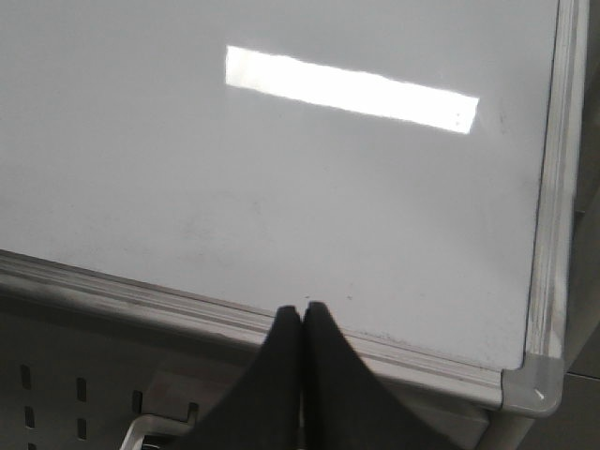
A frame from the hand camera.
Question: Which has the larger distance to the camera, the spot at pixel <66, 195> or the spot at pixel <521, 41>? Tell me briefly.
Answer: Looks like the spot at pixel <521, 41>.

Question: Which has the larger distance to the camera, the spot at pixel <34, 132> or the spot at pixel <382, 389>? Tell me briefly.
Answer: Looks like the spot at pixel <34, 132>.

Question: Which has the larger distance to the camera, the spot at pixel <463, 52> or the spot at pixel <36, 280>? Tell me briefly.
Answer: Looks like the spot at pixel <463, 52>.

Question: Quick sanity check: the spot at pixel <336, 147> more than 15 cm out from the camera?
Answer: yes

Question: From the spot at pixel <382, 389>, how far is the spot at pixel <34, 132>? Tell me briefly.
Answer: About 25.1 cm apart.

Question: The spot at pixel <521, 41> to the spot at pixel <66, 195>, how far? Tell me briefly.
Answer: 28.0 cm

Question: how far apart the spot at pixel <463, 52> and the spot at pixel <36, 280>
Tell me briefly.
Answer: Somewhere around 26.9 cm.

